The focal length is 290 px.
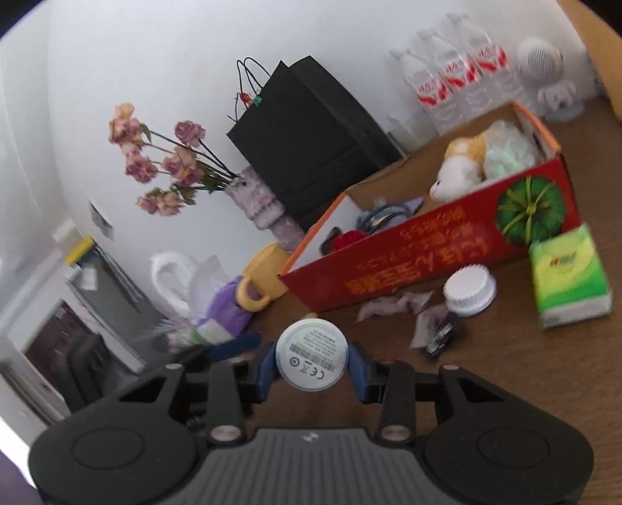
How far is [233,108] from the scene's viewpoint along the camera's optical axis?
624 mm

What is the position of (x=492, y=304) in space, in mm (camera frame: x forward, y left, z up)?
(180, -130, -17)

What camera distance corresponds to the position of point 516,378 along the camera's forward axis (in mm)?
127

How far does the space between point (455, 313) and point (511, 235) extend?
0.074 meters

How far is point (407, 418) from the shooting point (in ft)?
0.203

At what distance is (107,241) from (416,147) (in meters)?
2.603

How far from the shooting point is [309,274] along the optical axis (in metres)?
0.323

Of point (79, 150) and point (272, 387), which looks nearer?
point (272, 387)

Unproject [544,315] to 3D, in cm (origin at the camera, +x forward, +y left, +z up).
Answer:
(12.5, -13.3, -2.0)

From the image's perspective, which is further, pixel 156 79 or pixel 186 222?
pixel 186 222

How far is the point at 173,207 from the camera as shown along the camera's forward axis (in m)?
0.667

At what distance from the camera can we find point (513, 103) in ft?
0.801

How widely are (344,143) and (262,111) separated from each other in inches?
7.24

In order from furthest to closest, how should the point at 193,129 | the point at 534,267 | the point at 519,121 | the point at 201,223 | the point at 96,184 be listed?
1. the point at 96,184
2. the point at 201,223
3. the point at 193,129
4. the point at 519,121
5. the point at 534,267

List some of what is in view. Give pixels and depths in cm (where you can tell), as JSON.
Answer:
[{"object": "white round disc", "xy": [311, 356], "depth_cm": 12.8}, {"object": "white ribbed cap", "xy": [470, 289], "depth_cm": 18.4}, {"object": "green tissue pack", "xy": [570, 272]}, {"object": "red box", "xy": [428, 249], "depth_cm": 22.4}]

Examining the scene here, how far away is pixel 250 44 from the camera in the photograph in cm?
47.3

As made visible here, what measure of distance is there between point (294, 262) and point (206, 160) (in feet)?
1.573

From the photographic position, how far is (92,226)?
2.074m
